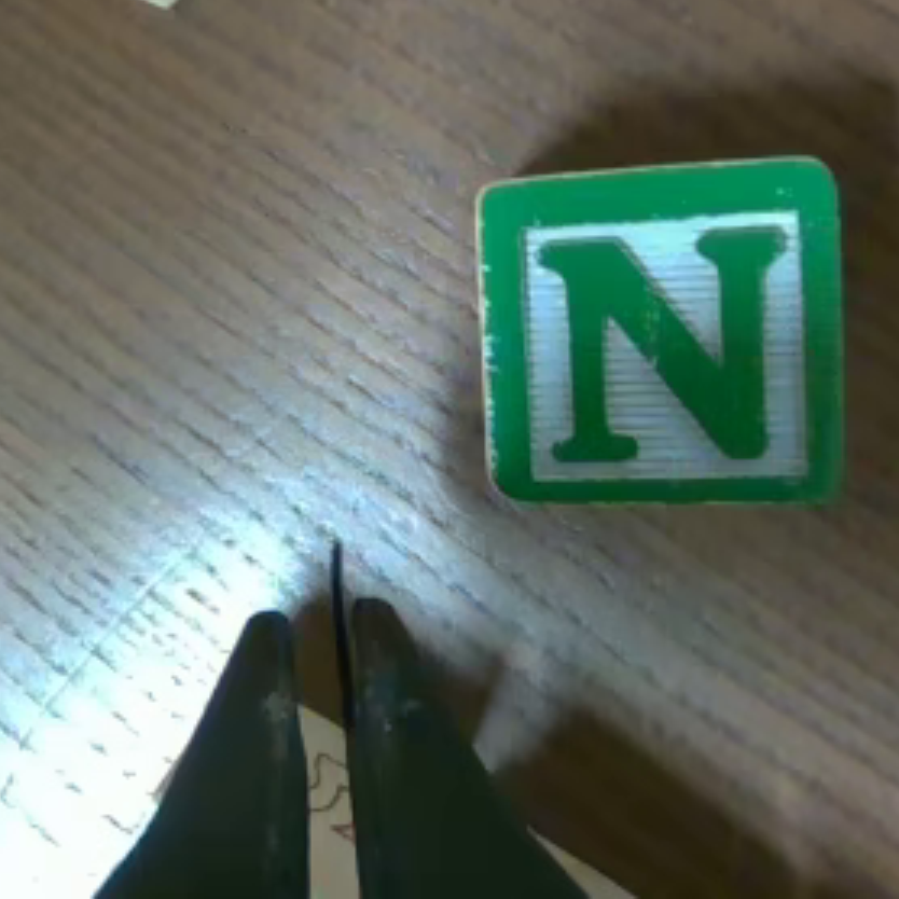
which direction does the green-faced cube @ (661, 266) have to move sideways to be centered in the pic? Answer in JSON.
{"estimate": "left"}
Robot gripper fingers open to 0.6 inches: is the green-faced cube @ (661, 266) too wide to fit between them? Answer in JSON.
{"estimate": true}
